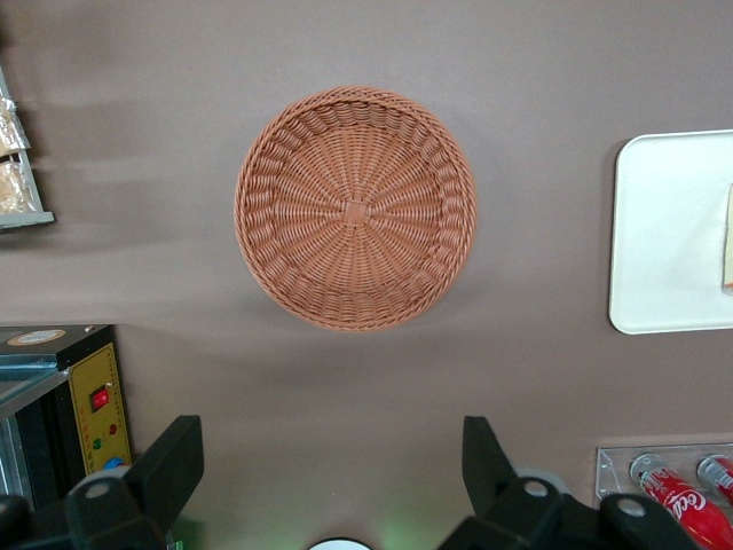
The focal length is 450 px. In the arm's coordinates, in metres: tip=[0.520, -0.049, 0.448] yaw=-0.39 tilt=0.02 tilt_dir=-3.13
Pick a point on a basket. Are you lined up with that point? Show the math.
Basket: at (354, 210)
Where the gripper would land: (364, 263)
Error right in the image ≈ -0.013 m
Error up in the image ≈ 0.070 m
Image right, in the arm's axes = (cos(yaw), sin(yaw)) = (cos(-0.39), sin(-0.39)) = (0.925, -0.380)
Image up, in the arm's axes = (-sin(yaw), cos(yaw)) = (0.380, 0.925)
Move = error right × image right + error up × image up = -0.013 × (0.925, -0.380) + 0.070 × (0.380, 0.925) = (0.015, 0.070) m
Target = tip + move = (0.520, -0.049) + (0.015, 0.070) = (0.535, 0.021) m
Distance to move = √(0.015² + 0.070²) = 0.072 m
Lined up (within 0.02 m)? 0.072 ≥ 0.02, so no
